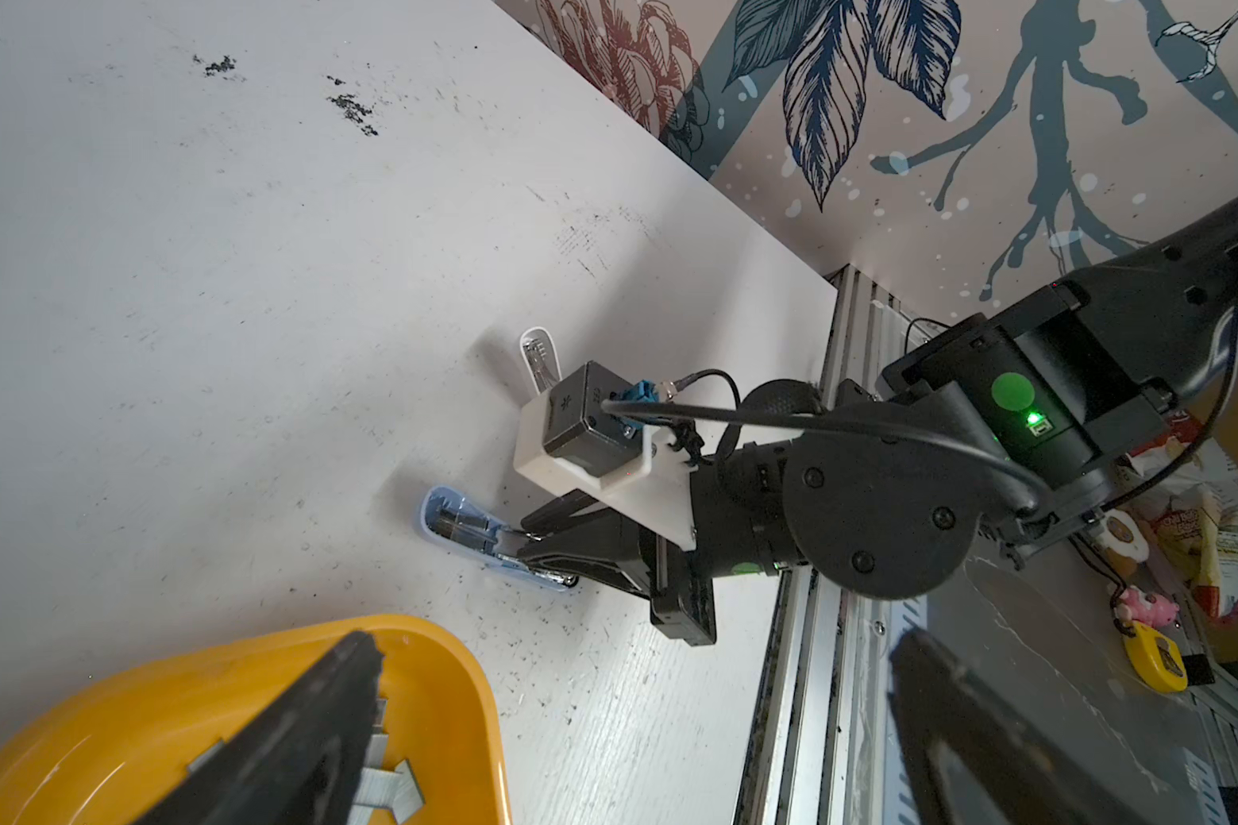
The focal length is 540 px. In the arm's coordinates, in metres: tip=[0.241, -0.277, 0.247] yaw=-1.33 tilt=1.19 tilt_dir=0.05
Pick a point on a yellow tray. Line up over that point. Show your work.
Yellow tray: pixel (105, 753)
Where the gripper would land: (419, 755)
Offset right in the image ≈ -0.114 m
Offset up in the image ≈ -0.003 m
Image right, in the arm's axes = (cos(yaw), sin(yaw)) = (cos(-1.33), sin(-1.33)) = (0.238, -0.971)
Image up, in the arm's axes = (-sin(yaw), cos(yaw)) = (0.971, 0.238)
Move = offset right × image right + offset up × image up = -0.114 × (0.238, -0.971) + (-0.003) × (0.971, 0.238) = (-0.030, 0.110) m
Goal = tip + move = (0.241, -0.277) + (-0.030, 0.110) = (0.211, -0.167) m
Distance to move = √((-0.030)² + 0.110²) = 0.114 m
Lined up already (within 0.02 m)? 0.114 ≥ 0.02, so no
